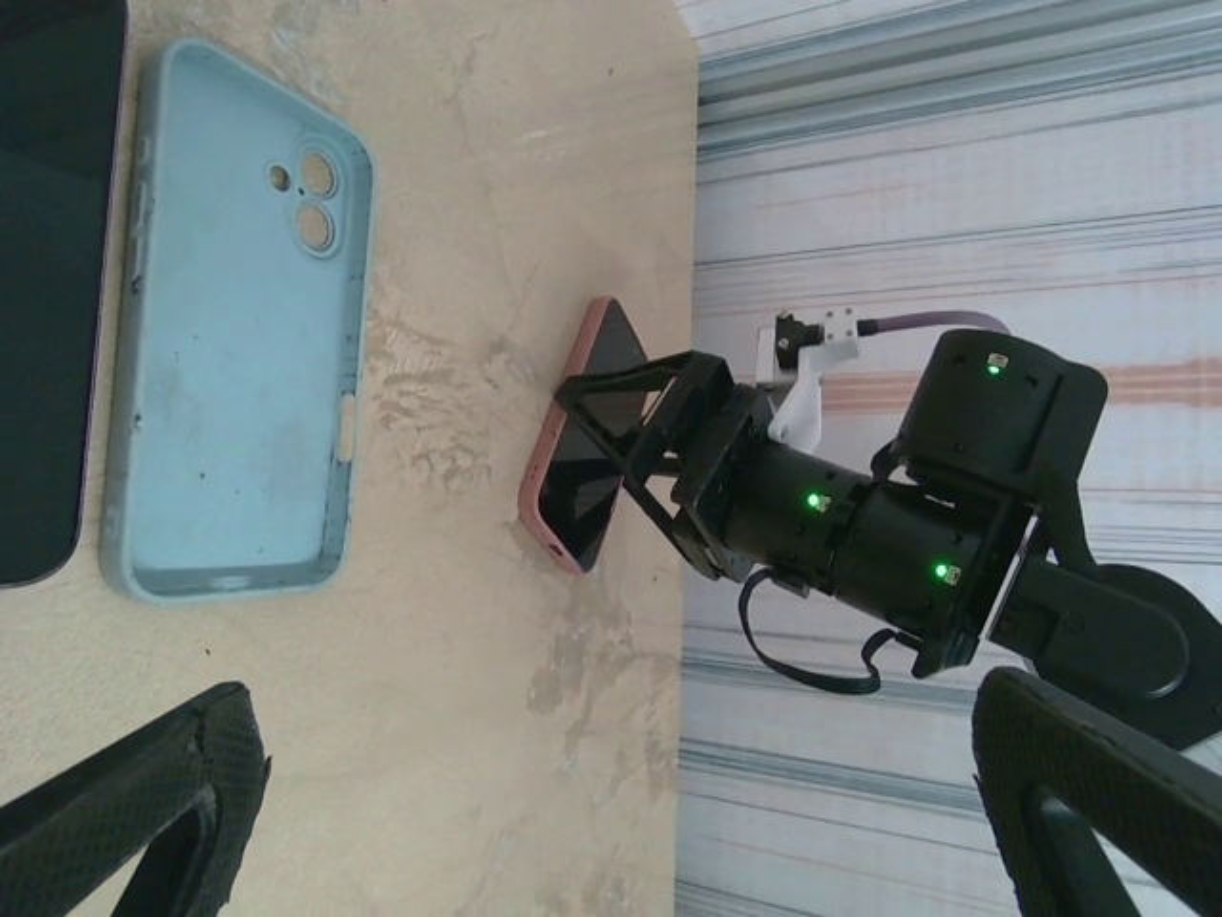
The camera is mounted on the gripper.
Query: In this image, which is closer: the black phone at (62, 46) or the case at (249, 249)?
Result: The black phone, I think.
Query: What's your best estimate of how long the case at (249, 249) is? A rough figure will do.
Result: It measures roughly 15 cm.
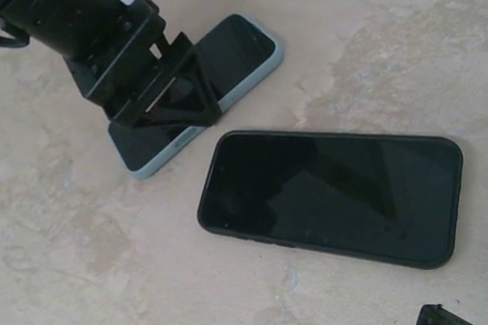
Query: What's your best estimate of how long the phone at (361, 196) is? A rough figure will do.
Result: It measures roughly 15 cm.
